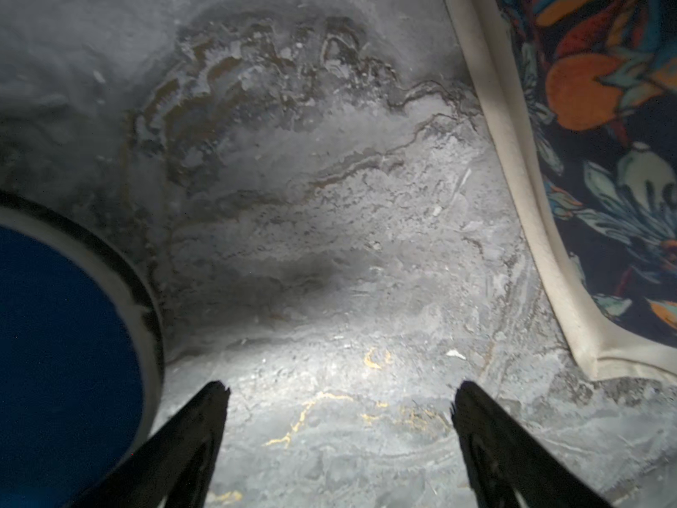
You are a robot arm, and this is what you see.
From the viewpoint of this shot, is the bag at (647, 176) under 56 mm away?
A) Yes
B) No
Answer: B) No
At what distance from the camera does the spot at (560, 197) appear?
A) 185 mm
B) 131 mm
C) 260 mm
Answer: B) 131 mm
Let me know the depth of the spot at (287, 76).
A) 422 mm
B) 118 mm
C) 223 mm
Answer: B) 118 mm
Is the spot at (101, 127) set back farther from the camera than the spot at (324, 65)?
A) No
B) Yes
Answer: A) No
Find out if the spot at (543, 34) is farther than 200 mm from the camera
A) Yes
B) No
Answer: B) No
For this image, determine the depth of the spot at (207, 231).
A) 224 mm
B) 115 mm
Answer: B) 115 mm
